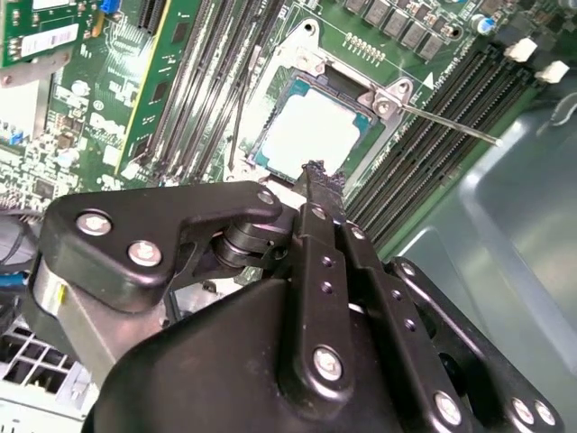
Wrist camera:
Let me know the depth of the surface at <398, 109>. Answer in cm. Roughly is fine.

19 cm

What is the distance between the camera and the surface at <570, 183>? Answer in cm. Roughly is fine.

15 cm

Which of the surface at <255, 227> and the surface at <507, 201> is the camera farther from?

the surface at <507, 201>

